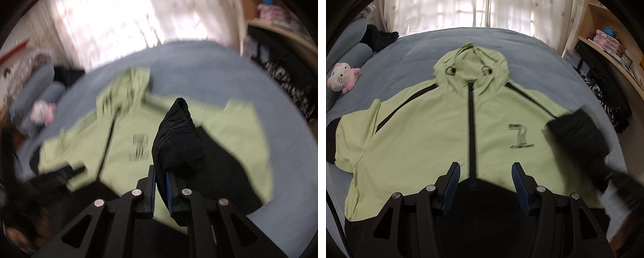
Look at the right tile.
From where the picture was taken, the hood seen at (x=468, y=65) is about 34 centimeters away.
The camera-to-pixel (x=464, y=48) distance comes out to 40 centimeters.
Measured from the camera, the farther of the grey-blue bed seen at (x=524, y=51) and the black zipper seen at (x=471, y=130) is the grey-blue bed.
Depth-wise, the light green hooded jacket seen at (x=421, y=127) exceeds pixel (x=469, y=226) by 9 centimeters.
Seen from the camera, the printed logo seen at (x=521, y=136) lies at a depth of 24 centimeters.
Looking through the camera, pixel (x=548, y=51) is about 61 centimeters away.
